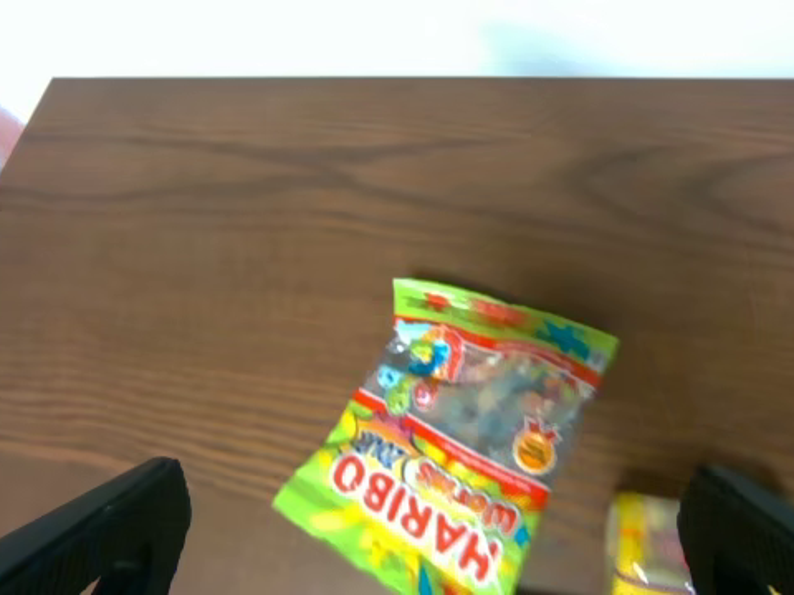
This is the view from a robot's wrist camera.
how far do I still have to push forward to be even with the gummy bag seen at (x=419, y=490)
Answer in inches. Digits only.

6.1

